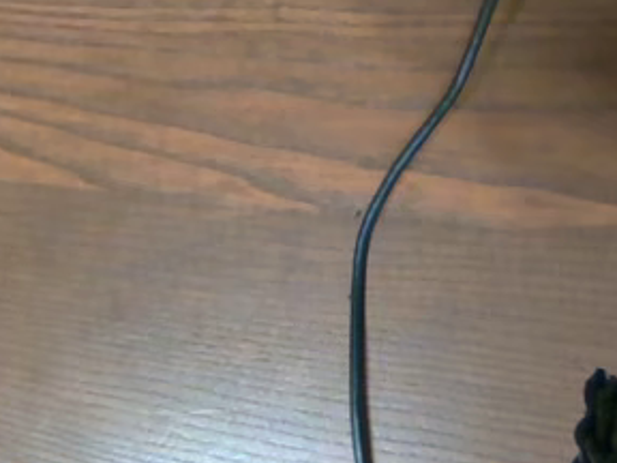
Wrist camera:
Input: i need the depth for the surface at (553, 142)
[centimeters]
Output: I'd say 28.6 cm.
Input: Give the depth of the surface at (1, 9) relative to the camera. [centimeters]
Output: About 33.9 cm from the camera.
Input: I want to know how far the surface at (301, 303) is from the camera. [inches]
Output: The depth is 11.6 in.
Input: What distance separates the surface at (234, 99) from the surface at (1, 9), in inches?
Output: Best guess: 5.5 in.
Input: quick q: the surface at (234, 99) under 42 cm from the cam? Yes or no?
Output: yes
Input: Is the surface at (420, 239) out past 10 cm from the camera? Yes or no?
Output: yes
